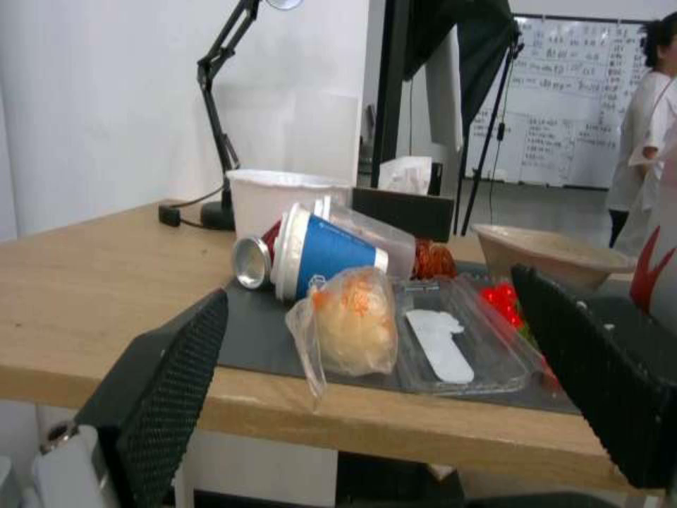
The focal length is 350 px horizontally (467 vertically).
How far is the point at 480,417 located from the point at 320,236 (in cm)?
19.4

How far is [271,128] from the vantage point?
82.5cm

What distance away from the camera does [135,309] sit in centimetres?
33.4

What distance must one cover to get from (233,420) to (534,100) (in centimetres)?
279.5

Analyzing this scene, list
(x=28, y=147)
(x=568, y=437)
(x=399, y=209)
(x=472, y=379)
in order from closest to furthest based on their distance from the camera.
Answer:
(x=568, y=437) < (x=472, y=379) < (x=399, y=209) < (x=28, y=147)

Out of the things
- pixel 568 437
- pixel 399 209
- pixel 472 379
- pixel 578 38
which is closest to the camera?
pixel 568 437

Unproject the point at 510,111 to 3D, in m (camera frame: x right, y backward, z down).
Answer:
(1.225, -2.443, -0.813)

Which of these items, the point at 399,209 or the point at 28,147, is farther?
the point at 28,147

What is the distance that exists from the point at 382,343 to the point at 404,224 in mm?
500

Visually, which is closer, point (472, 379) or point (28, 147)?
point (472, 379)

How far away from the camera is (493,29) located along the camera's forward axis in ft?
4.285

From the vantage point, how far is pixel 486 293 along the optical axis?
39.9cm

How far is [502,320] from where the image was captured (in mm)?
321

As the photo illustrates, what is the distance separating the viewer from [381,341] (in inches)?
10.44

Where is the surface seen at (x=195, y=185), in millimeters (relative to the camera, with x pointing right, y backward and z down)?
(-364, -860, -145)

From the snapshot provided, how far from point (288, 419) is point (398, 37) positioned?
2.799 feet

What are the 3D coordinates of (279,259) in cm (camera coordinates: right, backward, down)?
(-6.1, -35.0, -0.1)

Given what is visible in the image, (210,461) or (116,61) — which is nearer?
(116,61)

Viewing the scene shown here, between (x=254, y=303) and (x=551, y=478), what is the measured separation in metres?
0.285

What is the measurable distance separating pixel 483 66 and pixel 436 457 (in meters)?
1.349

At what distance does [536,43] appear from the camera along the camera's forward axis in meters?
2.351

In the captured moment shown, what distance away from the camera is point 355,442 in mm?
234

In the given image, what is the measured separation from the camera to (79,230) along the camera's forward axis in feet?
1.825
